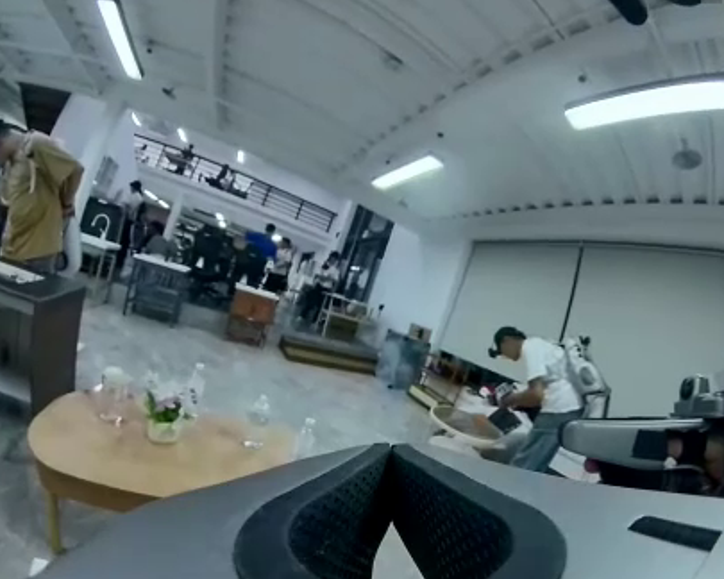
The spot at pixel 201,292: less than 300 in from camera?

Yes

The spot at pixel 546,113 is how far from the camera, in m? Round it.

1.58 m

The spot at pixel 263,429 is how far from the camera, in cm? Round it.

90 cm

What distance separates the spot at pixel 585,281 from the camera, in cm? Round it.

241 cm

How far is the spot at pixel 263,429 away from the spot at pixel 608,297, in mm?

3185 mm

